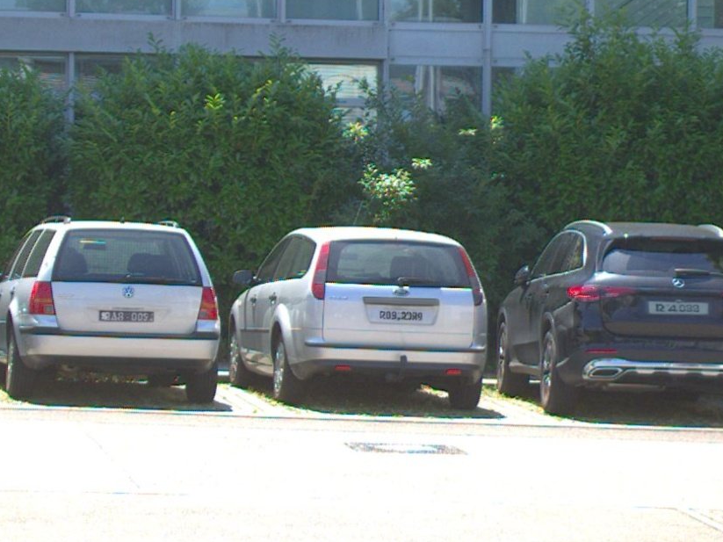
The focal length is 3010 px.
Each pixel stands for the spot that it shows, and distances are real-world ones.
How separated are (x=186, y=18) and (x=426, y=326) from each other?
411 inches

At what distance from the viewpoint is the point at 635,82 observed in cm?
3076

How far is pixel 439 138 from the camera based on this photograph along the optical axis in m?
30.6

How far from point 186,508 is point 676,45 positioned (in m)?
17.7

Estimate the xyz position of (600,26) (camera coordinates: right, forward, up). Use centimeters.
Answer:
(277, 3494, 282)

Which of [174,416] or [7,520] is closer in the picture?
[7,520]

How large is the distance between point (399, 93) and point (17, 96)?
12.9 ft

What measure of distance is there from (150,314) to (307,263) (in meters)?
2.64

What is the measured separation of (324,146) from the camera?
30.4 metres

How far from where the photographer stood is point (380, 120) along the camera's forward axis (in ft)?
98.6

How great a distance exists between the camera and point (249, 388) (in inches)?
1060

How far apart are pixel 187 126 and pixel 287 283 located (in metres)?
3.56

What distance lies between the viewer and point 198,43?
1341 inches

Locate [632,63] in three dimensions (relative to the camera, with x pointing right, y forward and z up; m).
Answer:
(2.79, 31.07, 2.12)

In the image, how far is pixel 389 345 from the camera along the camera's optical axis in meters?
24.6

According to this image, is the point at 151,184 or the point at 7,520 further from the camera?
the point at 151,184

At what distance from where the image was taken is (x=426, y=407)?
2505 centimetres

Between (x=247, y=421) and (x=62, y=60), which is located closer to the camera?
(x=247, y=421)

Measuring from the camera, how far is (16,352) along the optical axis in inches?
1063

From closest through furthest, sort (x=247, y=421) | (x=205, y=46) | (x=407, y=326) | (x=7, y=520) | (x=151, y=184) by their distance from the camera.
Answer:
(x=7, y=520) < (x=247, y=421) < (x=407, y=326) < (x=151, y=184) < (x=205, y=46)

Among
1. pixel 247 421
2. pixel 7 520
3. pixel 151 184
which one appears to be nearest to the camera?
pixel 7 520

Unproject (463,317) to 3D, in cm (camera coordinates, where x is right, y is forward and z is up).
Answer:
(84, 2472, -38)

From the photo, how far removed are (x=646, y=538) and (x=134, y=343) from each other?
9365 mm
